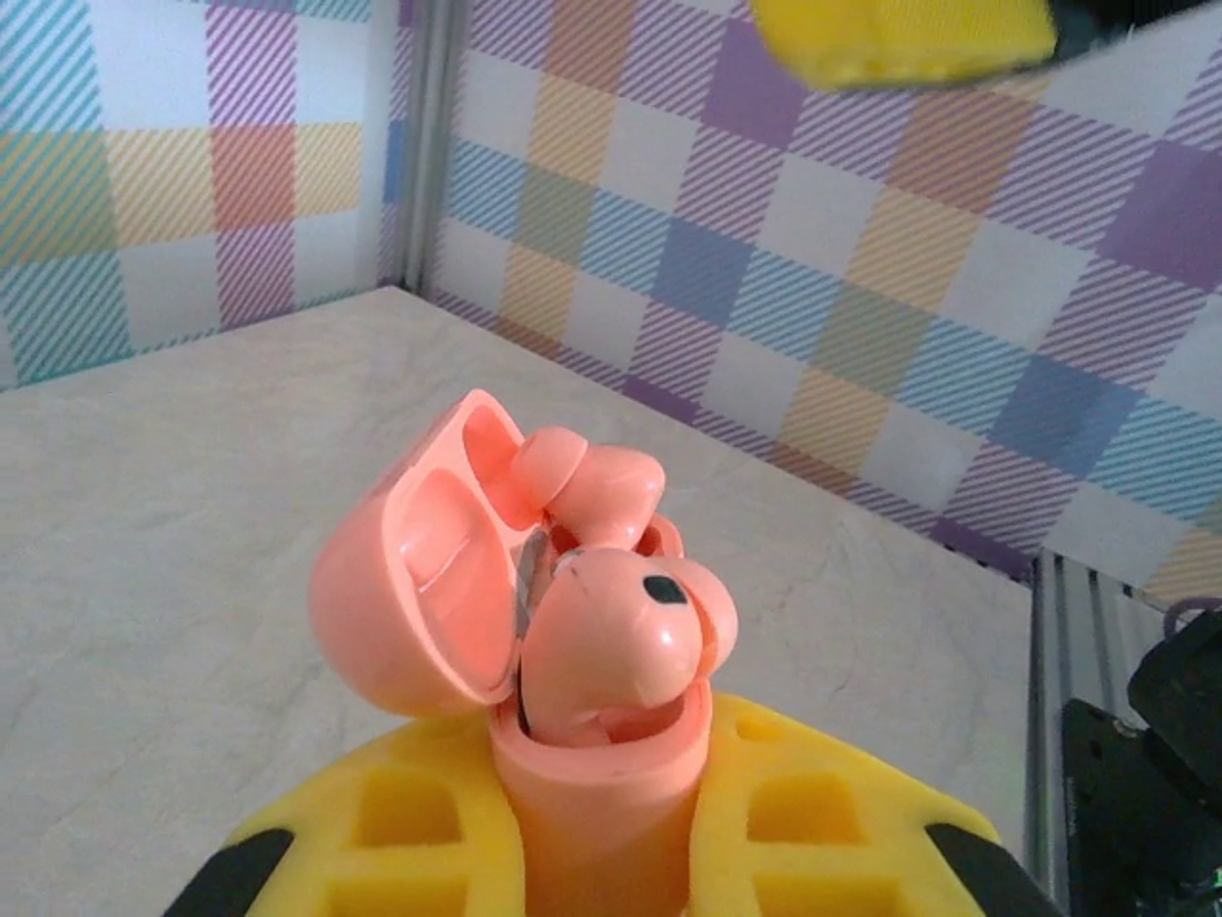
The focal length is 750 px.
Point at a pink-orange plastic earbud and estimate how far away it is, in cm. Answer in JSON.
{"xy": [631, 625], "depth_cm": 6.2}
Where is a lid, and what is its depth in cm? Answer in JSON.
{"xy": [413, 587], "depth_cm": 6.6}
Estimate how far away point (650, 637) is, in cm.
6.2
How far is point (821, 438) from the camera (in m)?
0.752
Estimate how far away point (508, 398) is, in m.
0.688
